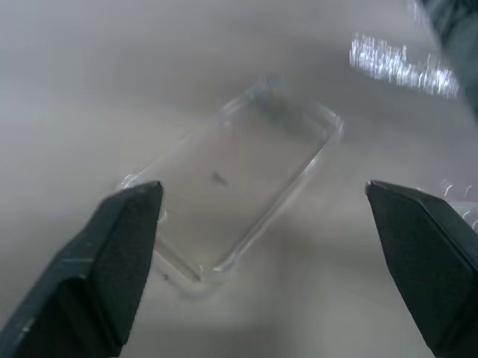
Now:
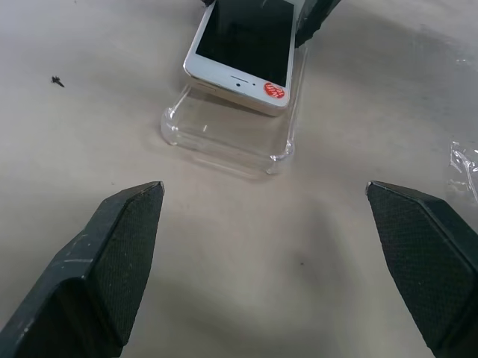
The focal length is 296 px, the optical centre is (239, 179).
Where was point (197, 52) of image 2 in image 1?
moved
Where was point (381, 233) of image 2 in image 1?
on the gripper
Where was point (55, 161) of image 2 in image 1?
out of view
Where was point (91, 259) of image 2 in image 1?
on the gripper
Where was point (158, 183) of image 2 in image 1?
on the gripper
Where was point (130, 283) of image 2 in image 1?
on the gripper
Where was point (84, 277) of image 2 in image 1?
on the gripper
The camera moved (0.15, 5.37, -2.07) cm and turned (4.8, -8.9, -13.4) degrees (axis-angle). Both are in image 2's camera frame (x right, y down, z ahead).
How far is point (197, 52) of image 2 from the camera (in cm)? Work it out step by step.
Same point in image 1: it moved, so can't triangulate
Estimated depth ≈ 14.8 cm
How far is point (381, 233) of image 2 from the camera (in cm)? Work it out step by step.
Same point in image 1: it moves with the camera, so can't triangulate
Estimated depth ≈ 9.1 cm
